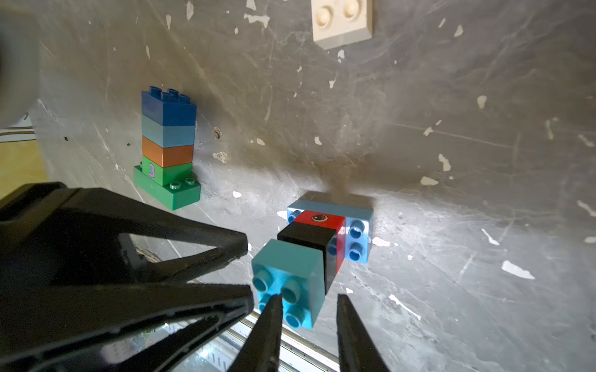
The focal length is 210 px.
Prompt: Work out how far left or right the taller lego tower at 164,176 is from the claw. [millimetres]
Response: Left: 138 millimetres.

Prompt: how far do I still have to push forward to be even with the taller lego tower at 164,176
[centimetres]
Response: 12 centimetres.

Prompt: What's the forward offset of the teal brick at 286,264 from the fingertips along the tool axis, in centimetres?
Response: 1 centimetre.

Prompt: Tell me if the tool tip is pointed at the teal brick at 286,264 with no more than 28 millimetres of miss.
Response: Yes.

